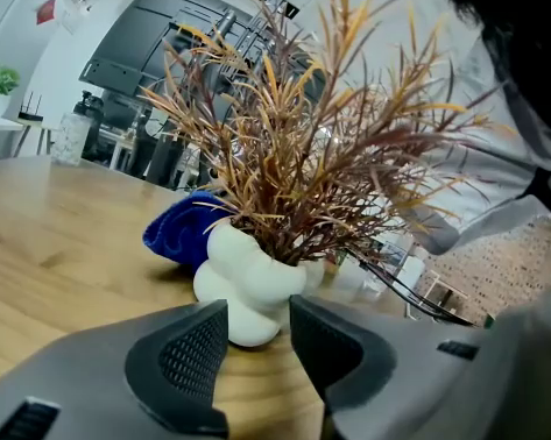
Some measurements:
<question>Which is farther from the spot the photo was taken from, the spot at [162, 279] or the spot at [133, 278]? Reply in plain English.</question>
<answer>Of the two, the spot at [162, 279] and the spot at [133, 278], the farther is the spot at [162, 279].</answer>
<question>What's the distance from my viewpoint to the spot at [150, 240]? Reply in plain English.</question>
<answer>The spot at [150, 240] lies at roughly 130 millimetres from the camera.</answer>
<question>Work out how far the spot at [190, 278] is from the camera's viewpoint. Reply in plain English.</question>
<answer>Looking through the camera, the spot at [190, 278] is about 168 millimetres away.</answer>
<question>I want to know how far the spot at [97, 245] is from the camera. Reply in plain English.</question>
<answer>The camera sees the spot at [97, 245] at a depth of 129 millimetres.</answer>
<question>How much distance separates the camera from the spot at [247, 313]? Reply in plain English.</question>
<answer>From the lens, the spot at [247, 313] is about 113 millimetres away.</answer>
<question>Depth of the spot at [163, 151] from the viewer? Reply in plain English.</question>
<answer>In this image, the depth of the spot at [163, 151] is roughly 539 millimetres.</answer>
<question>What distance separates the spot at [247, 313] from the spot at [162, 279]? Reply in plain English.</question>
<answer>The distance separating the spot at [247, 313] and the spot at [162, 279] is roughly 95 millimetres.</answer>
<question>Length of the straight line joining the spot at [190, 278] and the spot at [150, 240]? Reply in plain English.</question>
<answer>The 3D distance between the spot at [190, 278] and the spot at [150, 240] comes to 61 millimetres.</answer>
